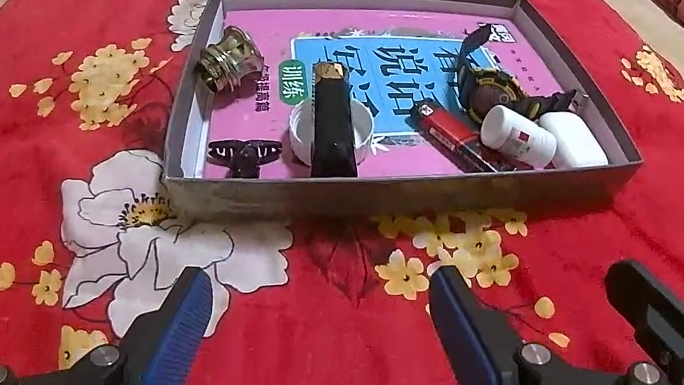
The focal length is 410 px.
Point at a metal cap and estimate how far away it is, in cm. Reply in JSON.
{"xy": [225, 62], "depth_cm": 24.9}
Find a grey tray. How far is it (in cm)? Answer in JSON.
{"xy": [395, 191], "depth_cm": 20.7}
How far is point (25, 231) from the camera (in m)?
0.196
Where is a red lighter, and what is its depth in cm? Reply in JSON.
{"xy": [444, 131], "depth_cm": 24.8}
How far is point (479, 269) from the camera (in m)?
0.213
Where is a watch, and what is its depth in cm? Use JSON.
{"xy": [494, 88], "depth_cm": 24.2}
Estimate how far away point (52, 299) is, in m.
0.175
